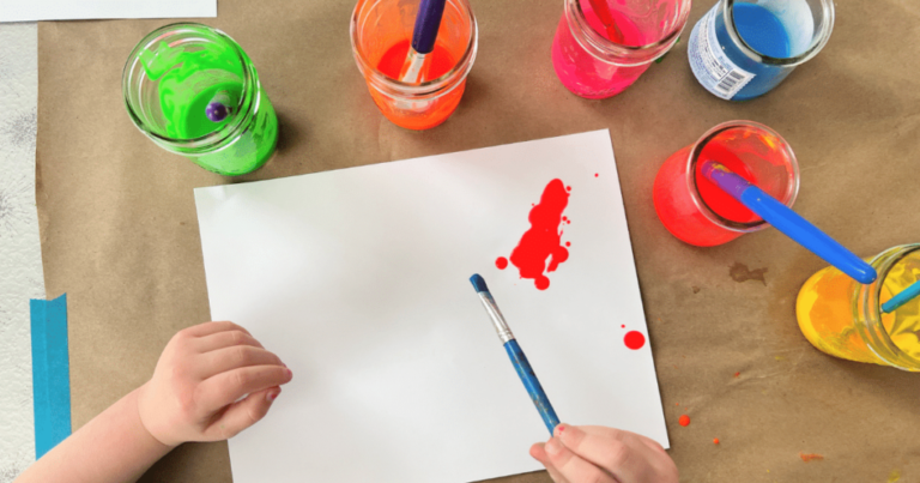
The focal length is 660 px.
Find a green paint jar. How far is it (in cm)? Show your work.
Pixel: (189, 92)
Edge pixels: (138, 43), (267, 160)
Apparent span = √((267 − 138)² + (160 − 43)²) = 174 px
True span ≈ 11.4 cm
Distance = focal length × true span / apparent span = 660 × 11.4 / 174 = 43.2 cm
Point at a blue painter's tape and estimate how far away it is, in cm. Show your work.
Pixel: (50, 373)
Edge pixels: (49, 301), (50, 448)
Apparent span = √((50 − 49)² + (448 − 301)²) = 147 px
True span ≈ 10.2 cm
Distance = focal length × true span / apparent span = 660 × 10.2 / 147 = 45.8 cm
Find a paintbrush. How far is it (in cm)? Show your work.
Pixel: (788, 222)
Edge pixels: (702, 164), (875, 279)
Apparent span = √((875 − 702)² + (279 − 164)²) = 208 px
True span ≈ 12.0 cm
Distance = focal length × true span / apparent span = 660 × 12.0 / 208 = 38.1 cm
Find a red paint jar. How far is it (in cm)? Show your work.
Pixel: (709, 201)
Edge pixels: (661, 221), (787, 144)
Apparent span = √((787 − 661)² + (221 − 144)²) = 148 px
True span ≈ 9.7 cm
Distance = focal length × true span / apparent span = 660 × 9.7 / 148 = 43.3 cm
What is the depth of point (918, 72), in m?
0.470
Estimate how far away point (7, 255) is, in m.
0.465
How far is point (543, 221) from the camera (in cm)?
46.2
